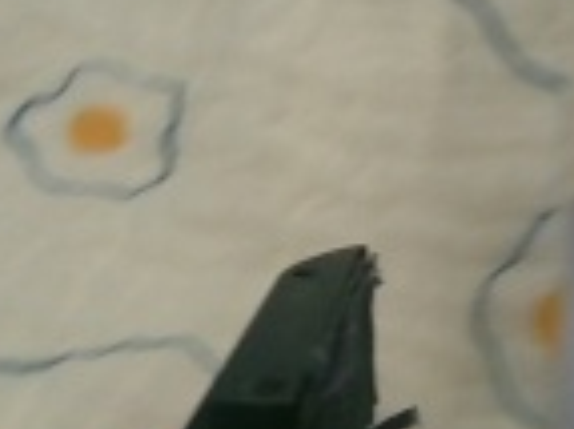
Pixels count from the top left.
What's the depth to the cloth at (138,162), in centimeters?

16.2

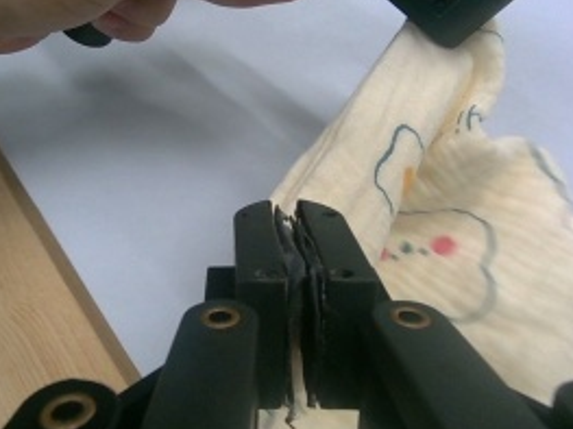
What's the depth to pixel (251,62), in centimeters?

23.8

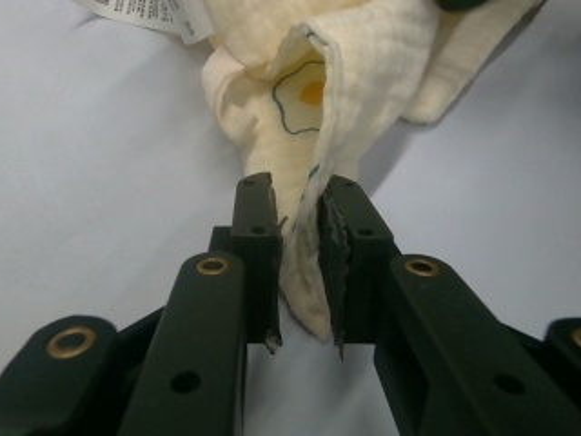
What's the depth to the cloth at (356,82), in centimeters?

9.9

